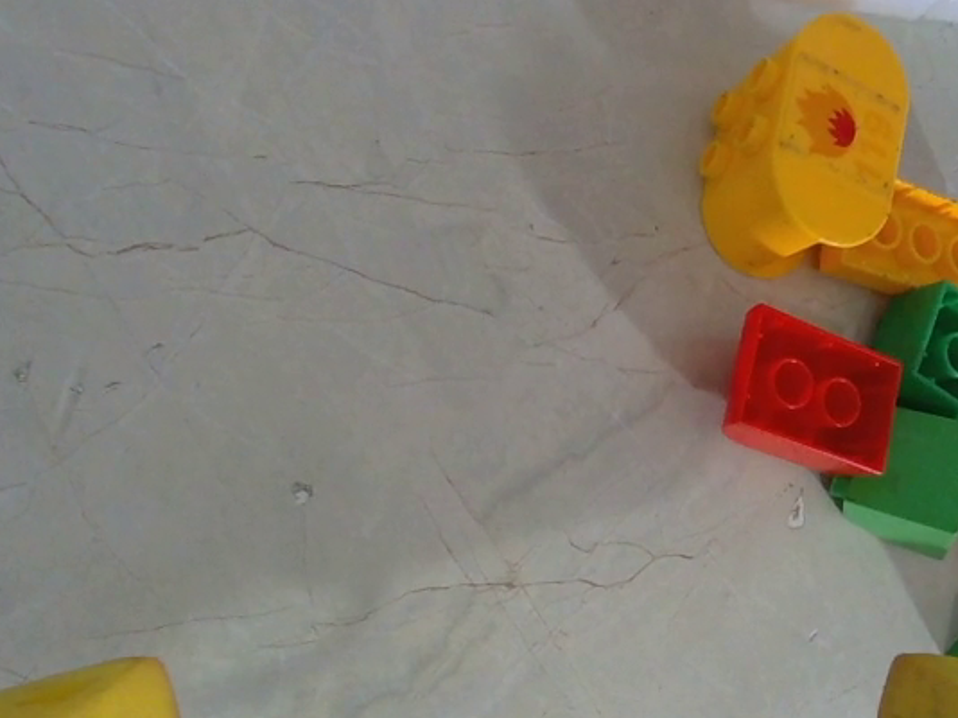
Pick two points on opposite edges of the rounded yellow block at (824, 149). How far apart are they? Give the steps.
True size ~ 4.8 cm
Edge pixels: (717, 129), (898, 163)
Apparent size = sqrt((898 - 717)**2 + (163 - 129)**2) = 184 px
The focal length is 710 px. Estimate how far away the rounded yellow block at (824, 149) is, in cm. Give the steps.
Depth = focal length * true size / apparent size = 710 * 4.8 / 184 = 18.5 cm
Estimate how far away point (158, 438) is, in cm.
15.0
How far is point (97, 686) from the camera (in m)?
0.080
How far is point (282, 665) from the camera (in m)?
0.155
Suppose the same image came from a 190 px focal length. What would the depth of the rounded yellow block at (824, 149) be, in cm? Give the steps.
Depth = focal length * true size / apparent size = 190 * 4.8 / 184 = 5.0 cm
